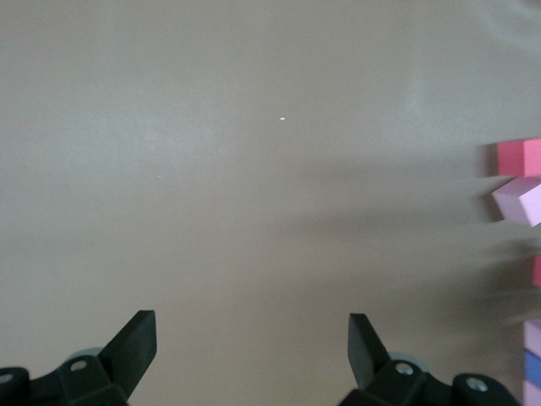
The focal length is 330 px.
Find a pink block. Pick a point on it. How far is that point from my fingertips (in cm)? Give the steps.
Where the fingertips would meet: pixel (252, 330), depth ~ 16.4 cm
Pink block: pixel (519, 156), depth ~ 53.9 cm
Forward = object depth - fingertip depth = 53.9 - 16.4 = 37.5 cm
Right of the fingertips ~ 42.0 cm
Down from the fingertips ~ -14.5 cm
Straight-line distance = sqrt(forward**2 + right**2 + down**2) = sqrt(37.5**2 + 42.0**2 + (-14.5)**2) = 58.1 cm
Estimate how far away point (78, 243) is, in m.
0.583
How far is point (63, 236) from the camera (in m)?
0.579
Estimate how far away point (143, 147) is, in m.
0.561
